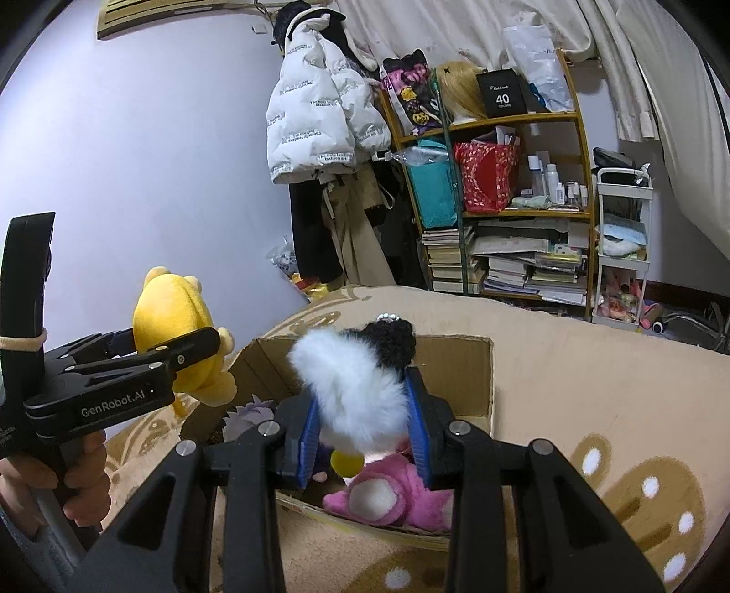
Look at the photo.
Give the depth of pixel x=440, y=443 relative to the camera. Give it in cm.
About 7.3 cm from the camera.
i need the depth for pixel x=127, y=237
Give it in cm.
84.1 cm or so.
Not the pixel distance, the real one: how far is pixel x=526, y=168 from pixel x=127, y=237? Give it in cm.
Roughly 159.0 cm.
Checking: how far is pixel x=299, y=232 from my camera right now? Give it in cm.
112.8 cm, roughly.
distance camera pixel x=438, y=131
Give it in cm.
The depth is 83.2 cm.
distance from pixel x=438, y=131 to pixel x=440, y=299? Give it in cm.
69.4 cm
